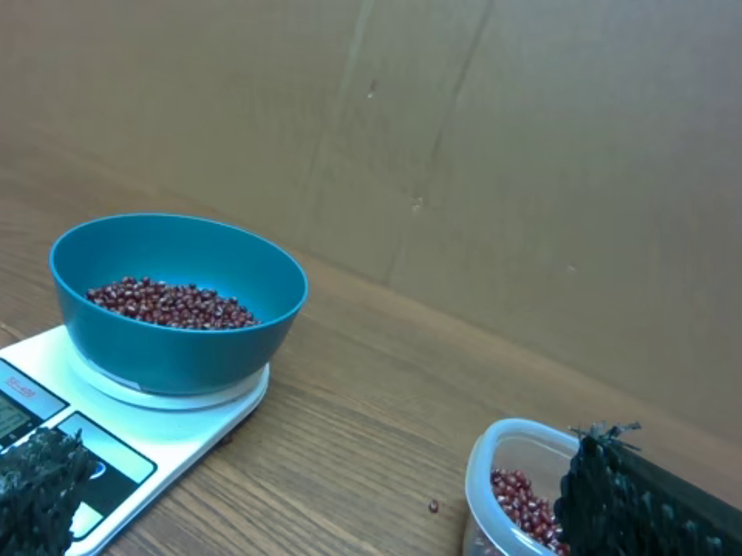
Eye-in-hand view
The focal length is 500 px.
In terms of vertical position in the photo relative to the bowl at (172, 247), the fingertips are further down.
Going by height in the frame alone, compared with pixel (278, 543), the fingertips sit higher.
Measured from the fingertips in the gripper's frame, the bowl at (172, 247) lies 13.2 cm left, 7.8 cm down and 31.0 cm forward.
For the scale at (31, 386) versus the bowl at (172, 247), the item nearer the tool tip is the scale.
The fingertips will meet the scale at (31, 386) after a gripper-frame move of 19.1 cm left, 12.4 cm down and 18.4 cm forward.
